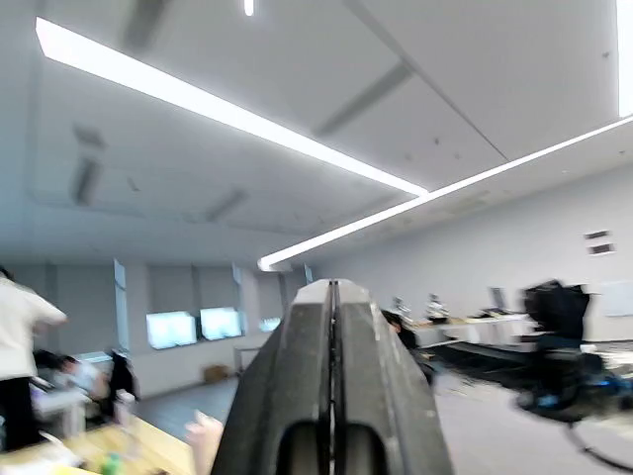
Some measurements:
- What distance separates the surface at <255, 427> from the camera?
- 0.2 feet
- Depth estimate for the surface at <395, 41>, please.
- 5.4 feet
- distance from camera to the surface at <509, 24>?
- 5.3 feet
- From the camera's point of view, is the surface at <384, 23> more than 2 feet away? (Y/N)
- Y
